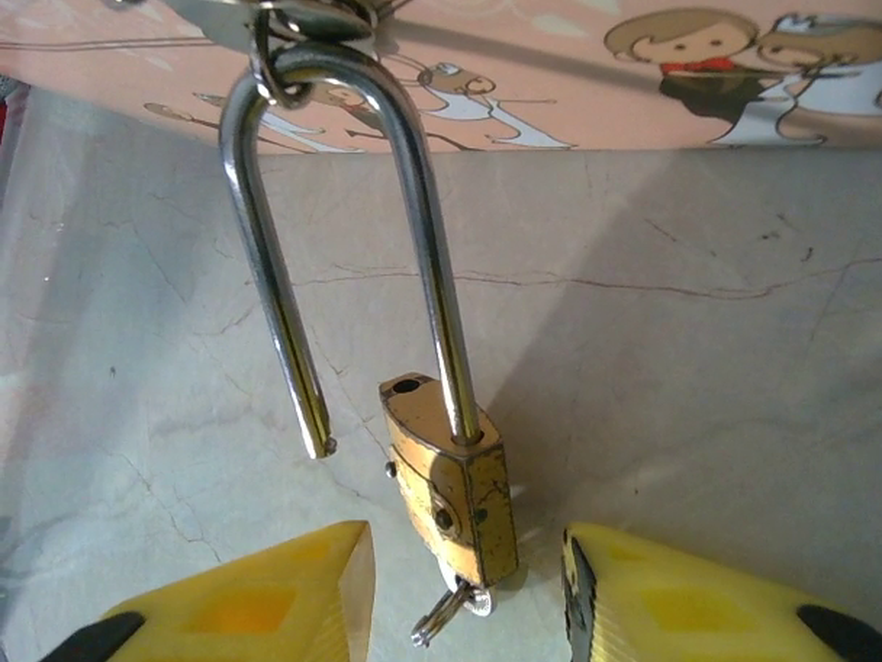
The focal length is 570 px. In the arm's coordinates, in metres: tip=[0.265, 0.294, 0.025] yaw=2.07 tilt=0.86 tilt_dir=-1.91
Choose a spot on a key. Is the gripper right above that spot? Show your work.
Key: at (441, 617)
Going straight down, the gripper lands at: (473, 548)
Gap right in the image ≈ -0.013 m
Gap up in the image ≈ -0.016 m
Image right, in the arm's axes = (cos(yaw), sin(yaw)) = (cos(2.07), sin(2.07)) = (-0.479, 0.878)
Image up, in the arm's axes = (-sin(yaw), cos(yaw)) = (-0.878, -0.479)
Move = gap right × image right + gap up × image up = -0.013 × (-0.479, 0.878) + (-0.016) × (-0.878, -0.479) = (0.020, -0.004) m
Goal = tip + move = (0.265, 0.294) + (0.020, -0.004) = (0.285, 0.290) m
Length of the move = √(0.020² + (-0.004)²) = 0.02040 m
Lined up (within 0.02 m)? 0.02040 ≥ 0.02, so no
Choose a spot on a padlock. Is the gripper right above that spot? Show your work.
Padlock: at (450, 488)
Going straight down, the gripper lands at: (473, 548)
Gap right in the image ≈ 0.000 m
Gap up in the image ≈ 0.010 m
Image right, in the arm's axes = (cos(yaw), sin(yaw)) = (cos(2.07), sin(2.07)) = (-0.479, 0.878)
Image up, in the arm's axes = (-sin(yaw), cos(yaw)) = (-0.878, -0.479)
Move = gap right × image right + gap up × image up = 0.000 × (-0.479, 0.878) + 0.010 × (-0.878, -0.479) = (-0.009, -0.005) m
Goal = tip + move = (0.265, 0.294) + (-0.009, -0.005) = (0.256, 0.289) m
Length of the move = √((-0.009)² + (-0.005)²) = 0.010 m
Lined up (within 0.02 m)? 0.010 < 0.02, so yes
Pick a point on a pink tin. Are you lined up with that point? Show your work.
Pink tin: at (580, 73)
Going straight down, the gripper lands at: (473, 548)
Gap right in the image ≈ 0.031 m
Gap up in the image ≈ 0.064 m
Image right, in the arm's axes = (cos(yaw), sin(yaw)) = (cos(2.07), sin(2.07)) = (-0.479, 0.878)
Image up, in the arm's axes = (-sin(yaw), cos(yaw)) = (-0.878, -0.479)
Move = gap right × image right + gap up × image up = 0.031 × (-0.479, 0.878) + 0.064 × (-0.878, -0.479) = (-0.071, -0.003) m
Goal = tip + move = (0.265, 0.294) + (-0.071, -0.003) = (0.194, 0.291) m
Length of the move = √((-0.071)² + (-0.003)²) = 0.071 m
Lined up (within 0.02 m)? 0.071 ≥ 0.02, so no
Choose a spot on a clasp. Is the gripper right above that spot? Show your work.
Clasp: at (314, 15)
Going straight down, the gripper lands at: (473, 548)
Gap right in the image ≈ 0.012 m (as if seen from straight overhead; perspective puts the point's pixel left of the landing spot)
Gap up in the image ≈ 0.066 m
Image right, in the arm's axes = (cos(yaw), sin(yaw)) = (cos(2.07), sin(2.07)) = (-0.479, 0.878)
Image up, in the arm's axes = (-sin(yaw), cos(yaw)) = (-0.878, -0.479)
Move = gap right × image right + gap up × image up = 0.012 × (-0.479, 0.878) + 0.066 × (-0.878, -0.479) = (-0.064, -0.021) m
Goal = tip + move = (0.265, 0.294) + (-0.064, -0.021) = (0.201, 0.273) m
Length of the move = √((-0.064)² + (-0.021)²) = 0.067 m
Lined up (within 0.02 m)? 0.067 ≥ 0.02, so no
